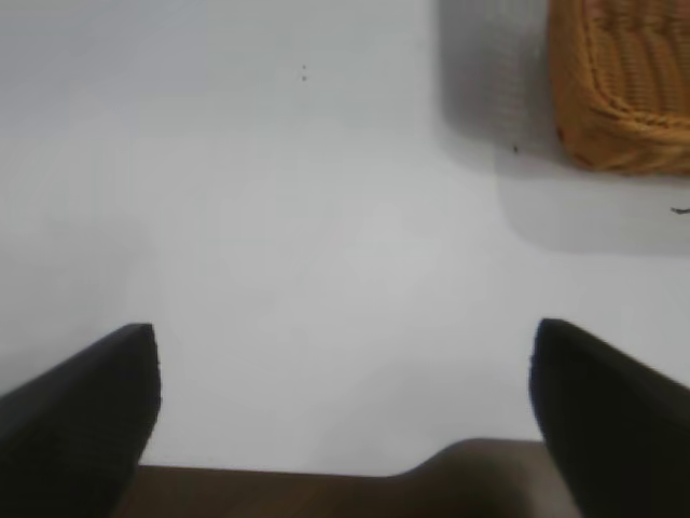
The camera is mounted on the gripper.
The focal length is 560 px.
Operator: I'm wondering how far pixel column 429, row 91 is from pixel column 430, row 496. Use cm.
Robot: My estimate is 28.4 centimeters.
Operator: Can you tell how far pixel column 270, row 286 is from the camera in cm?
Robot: Roughly 35.4 centimeters.
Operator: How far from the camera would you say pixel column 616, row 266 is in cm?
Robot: 38.0 centimeters from the camera.
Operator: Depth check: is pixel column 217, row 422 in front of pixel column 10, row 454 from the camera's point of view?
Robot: nope
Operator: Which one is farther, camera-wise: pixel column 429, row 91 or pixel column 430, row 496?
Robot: Pixel column 429, row 91, I'd say.
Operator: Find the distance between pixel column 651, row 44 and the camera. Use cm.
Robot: It's roughly 44.6 centimeters from the lens.
